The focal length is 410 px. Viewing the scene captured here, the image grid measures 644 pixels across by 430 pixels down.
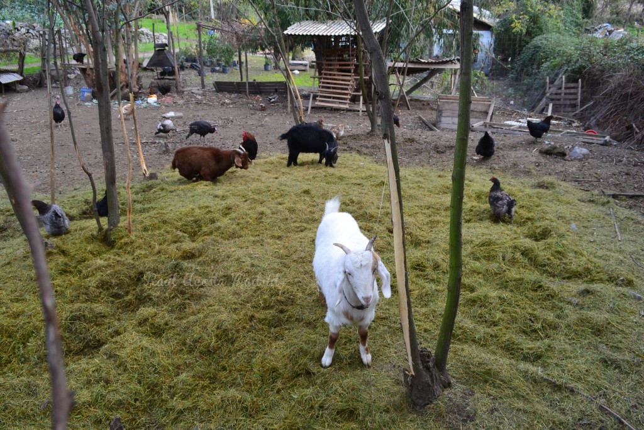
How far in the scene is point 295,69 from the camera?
27.1m

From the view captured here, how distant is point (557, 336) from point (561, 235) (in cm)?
221

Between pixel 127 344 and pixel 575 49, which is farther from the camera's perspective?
pixel 575 49

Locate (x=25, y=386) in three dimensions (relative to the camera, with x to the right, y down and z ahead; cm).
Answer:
(-226, 131, 313)

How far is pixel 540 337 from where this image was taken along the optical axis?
3.73 metres

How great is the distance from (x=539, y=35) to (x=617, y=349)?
2211 centimetres

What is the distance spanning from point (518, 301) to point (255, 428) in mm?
2896

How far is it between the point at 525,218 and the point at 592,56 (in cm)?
1288

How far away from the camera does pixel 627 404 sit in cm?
296

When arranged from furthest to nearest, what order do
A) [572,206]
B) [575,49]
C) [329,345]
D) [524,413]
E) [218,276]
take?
[575,49]
[572,206]
[218,276]
[329,345]
[524,413]

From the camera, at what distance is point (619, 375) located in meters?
3.23

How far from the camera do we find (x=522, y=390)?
307 cm

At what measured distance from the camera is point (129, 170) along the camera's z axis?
16.7 feet

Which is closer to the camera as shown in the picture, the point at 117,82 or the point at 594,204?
the point at 117,82

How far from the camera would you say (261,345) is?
3613 mm

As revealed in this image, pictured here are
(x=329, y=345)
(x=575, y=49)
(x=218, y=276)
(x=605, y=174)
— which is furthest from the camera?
(x=575, y=49)

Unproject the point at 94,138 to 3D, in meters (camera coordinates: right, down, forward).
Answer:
(-6.25, -2.10, 11.27)

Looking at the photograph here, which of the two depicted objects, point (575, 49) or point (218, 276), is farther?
point (575, 49)

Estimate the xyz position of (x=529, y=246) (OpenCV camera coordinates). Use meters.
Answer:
(2.59, 0.39, 5.12)

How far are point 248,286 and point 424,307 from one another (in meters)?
1.83

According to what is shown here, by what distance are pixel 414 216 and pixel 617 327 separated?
2.90 m

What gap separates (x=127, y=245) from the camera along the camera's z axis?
201 inches

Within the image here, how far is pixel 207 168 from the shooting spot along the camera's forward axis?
25.3 feet
